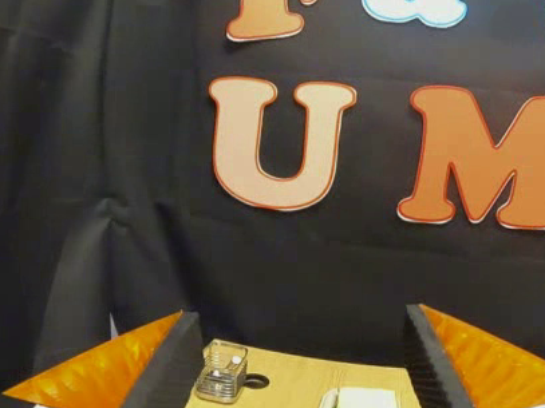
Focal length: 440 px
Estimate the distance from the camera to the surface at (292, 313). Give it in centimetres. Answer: About 92.1 centimetres.
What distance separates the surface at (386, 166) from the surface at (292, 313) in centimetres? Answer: About 41.6 centimetres.
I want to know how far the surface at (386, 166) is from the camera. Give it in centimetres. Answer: About 79.7 centimetres.
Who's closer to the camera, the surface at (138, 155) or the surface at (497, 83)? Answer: The surface at (497, 83).
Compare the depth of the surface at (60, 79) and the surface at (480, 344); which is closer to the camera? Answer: The surface at (480, 344).
